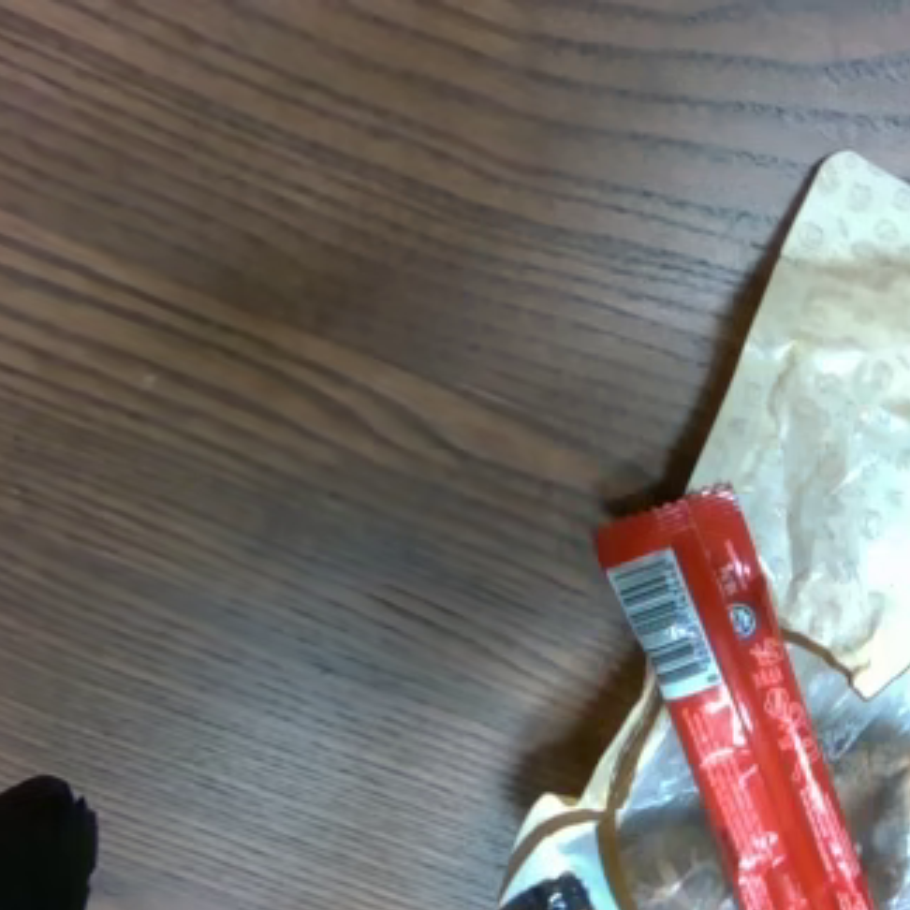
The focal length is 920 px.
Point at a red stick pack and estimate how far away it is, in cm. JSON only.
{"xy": [675, 551], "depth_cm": 20.2}
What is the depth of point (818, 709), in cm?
21.1
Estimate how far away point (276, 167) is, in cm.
19.6
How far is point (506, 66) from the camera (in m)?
0.19
